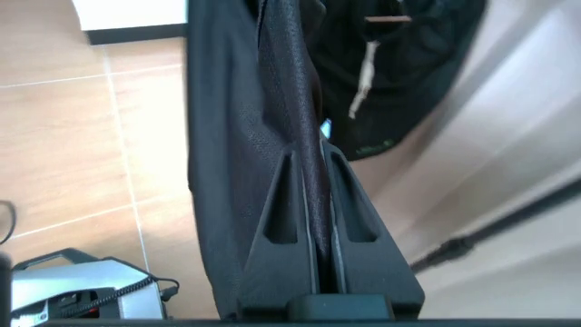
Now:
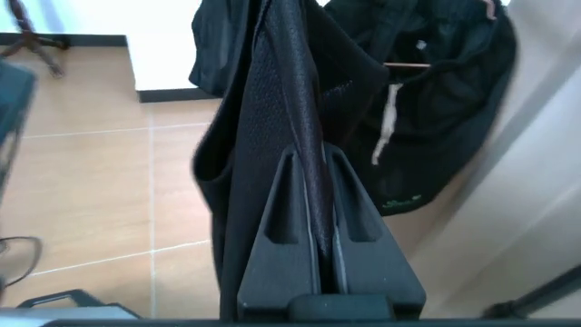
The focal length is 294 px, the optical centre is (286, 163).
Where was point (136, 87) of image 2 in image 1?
[82, 27]
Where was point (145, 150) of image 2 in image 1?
[107, 100]
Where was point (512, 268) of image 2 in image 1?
[464, 199]
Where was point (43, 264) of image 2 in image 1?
[22, 226]
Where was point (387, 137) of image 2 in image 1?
[364, 92]
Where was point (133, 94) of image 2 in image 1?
[80, 35]
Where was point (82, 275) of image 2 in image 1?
[66, 233]
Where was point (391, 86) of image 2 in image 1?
[369, 44]
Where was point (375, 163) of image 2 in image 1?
[352, 116]
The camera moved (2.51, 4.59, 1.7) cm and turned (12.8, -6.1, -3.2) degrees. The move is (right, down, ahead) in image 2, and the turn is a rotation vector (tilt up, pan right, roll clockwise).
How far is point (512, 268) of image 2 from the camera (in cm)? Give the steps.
In image 1: (464, 199)
Lens distortion: too large to triangulate
Depth ≈ 62.3 cm
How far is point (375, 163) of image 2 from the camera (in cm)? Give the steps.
In image 1: (352, 116)
Lens distortion: small
Without the rotation = (352, 116) rotated by (-12.8, 6.1, 3.2) degrees = (386, 186)
Disparity in y = 186 - 163 = 23 px
Pixels from centre = 186 - 163 = 23 px
Depth = (focal length · move down - pixels from centre · move ahead) / disparity = (294 · 4.59 - 23 · 1.7) / 23 = (1349.46 - 39.1) / 23 = 1310.36 / 23 = 57.0 cm
